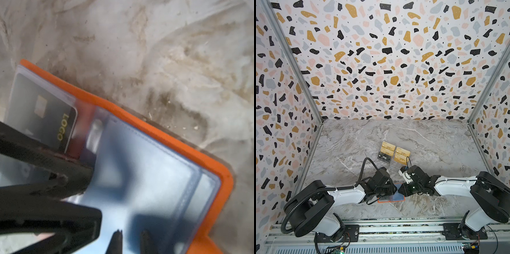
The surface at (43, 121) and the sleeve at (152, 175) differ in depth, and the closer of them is the sleeve at (152, 175).
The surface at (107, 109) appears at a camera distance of 109mm.
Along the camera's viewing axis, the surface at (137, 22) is 104mm out.
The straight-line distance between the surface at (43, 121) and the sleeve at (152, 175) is 72mm.
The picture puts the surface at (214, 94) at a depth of 84mm.
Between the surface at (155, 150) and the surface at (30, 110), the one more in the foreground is the surface at (155, 150).
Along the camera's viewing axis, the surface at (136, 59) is 104mm out.
